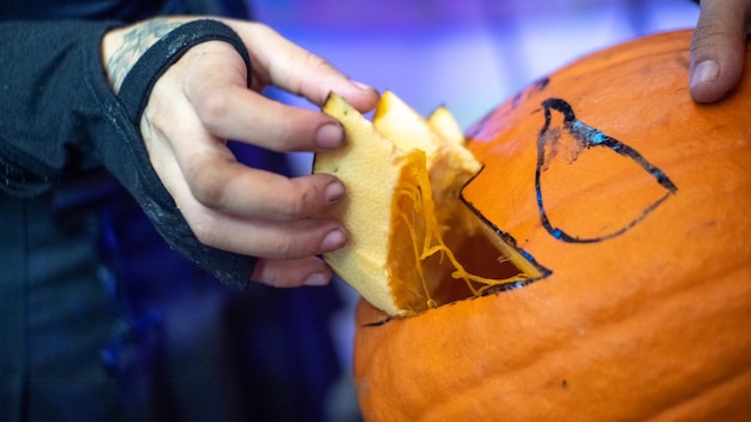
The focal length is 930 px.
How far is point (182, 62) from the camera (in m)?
0.396
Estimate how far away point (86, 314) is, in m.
0.525
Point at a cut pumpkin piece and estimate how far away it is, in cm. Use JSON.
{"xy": [409, 213], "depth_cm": 38.7}
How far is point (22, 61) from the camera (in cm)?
46.9
